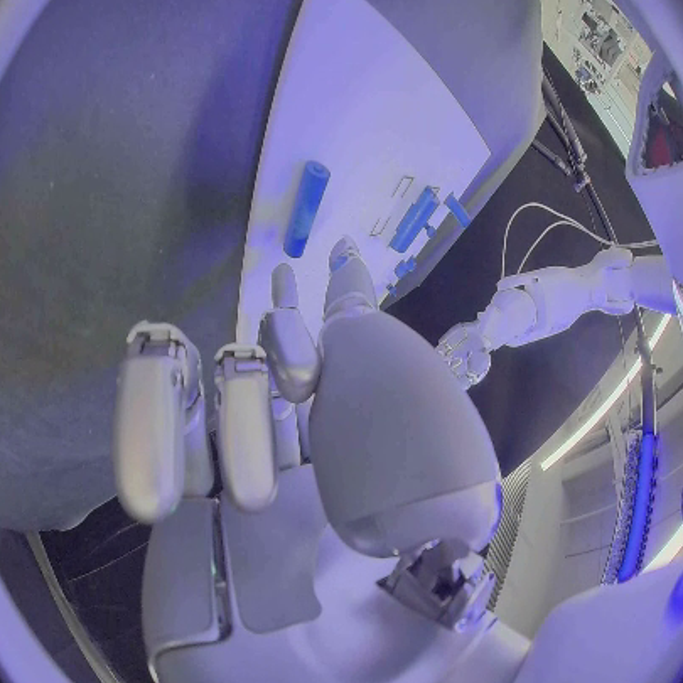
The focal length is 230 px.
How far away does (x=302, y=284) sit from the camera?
204 millimetres

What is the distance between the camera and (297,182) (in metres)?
0.111

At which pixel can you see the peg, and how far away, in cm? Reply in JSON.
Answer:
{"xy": [304, 204], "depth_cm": 11.1}

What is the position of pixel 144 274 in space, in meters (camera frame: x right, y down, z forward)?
(-0.095, -0.025, 0.083)

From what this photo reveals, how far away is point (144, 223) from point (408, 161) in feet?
0.608

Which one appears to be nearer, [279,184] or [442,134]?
[279,184]

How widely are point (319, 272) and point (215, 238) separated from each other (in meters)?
0.113

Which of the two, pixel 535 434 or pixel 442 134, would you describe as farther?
pixel 535 434

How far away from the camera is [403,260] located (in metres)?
0.353

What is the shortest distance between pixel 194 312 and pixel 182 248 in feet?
0.159

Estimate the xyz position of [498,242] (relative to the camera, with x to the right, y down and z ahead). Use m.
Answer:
(0.516, -0.254, 0.617)

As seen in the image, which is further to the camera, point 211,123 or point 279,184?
point 279,184

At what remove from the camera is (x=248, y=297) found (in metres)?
0.160

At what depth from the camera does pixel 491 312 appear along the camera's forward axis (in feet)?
1.192

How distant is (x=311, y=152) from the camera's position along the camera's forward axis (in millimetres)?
101

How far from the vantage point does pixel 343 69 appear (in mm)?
73

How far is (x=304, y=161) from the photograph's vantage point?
10.2cm

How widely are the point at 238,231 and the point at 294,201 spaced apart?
0.035m
